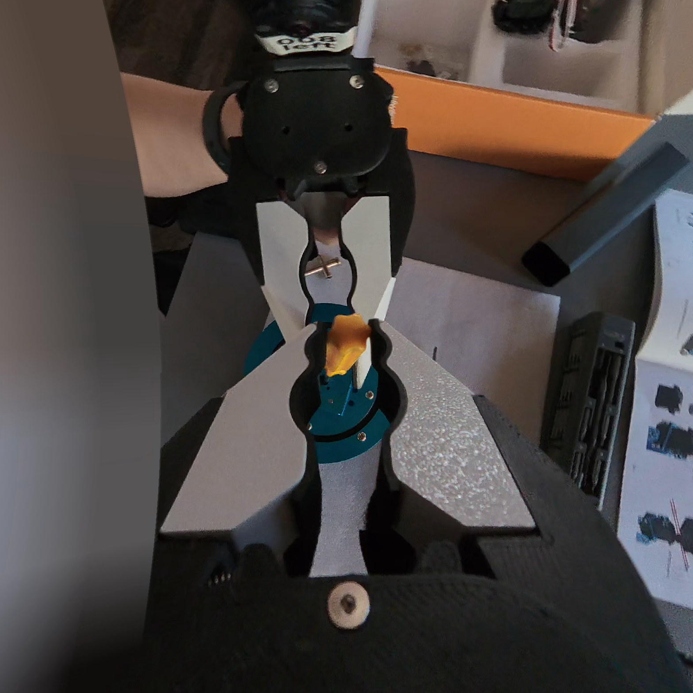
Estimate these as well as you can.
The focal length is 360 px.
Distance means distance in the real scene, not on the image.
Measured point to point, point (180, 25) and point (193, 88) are 286 millimeters apart.
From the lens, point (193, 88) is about 1315 millimeters away.
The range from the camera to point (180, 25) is 1379 millimeters.
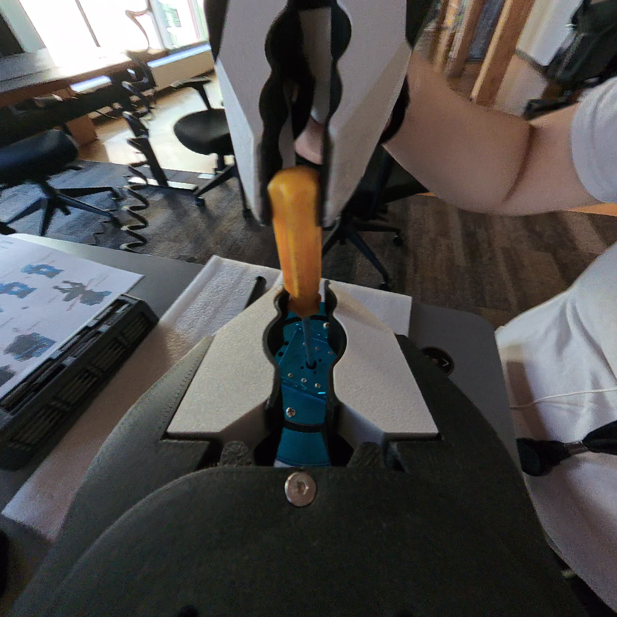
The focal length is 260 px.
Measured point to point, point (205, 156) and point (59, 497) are 2768 millimeters apart.
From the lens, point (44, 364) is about 238 millimeters away.
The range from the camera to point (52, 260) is 380 millimeters.
